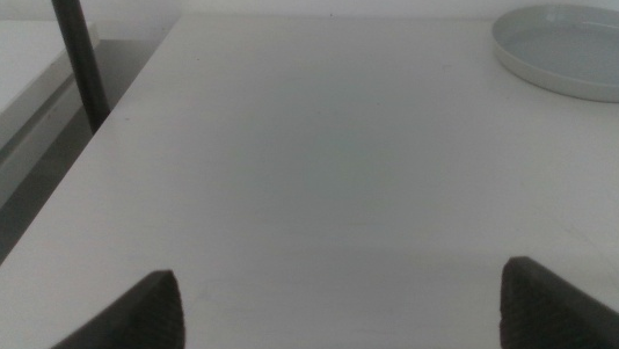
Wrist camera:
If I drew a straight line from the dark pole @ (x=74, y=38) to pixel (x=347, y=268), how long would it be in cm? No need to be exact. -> About 27 centimeters
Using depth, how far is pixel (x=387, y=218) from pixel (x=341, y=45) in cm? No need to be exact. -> About 27 centimeters
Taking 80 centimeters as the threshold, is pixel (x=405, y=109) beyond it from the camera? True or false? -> False
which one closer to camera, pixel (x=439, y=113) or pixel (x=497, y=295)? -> Pixel (x=497, y=295)
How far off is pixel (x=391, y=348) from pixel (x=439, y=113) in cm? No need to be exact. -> About 23 centimeters
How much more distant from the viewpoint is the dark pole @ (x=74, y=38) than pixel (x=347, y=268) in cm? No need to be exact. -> About 10 centimeters
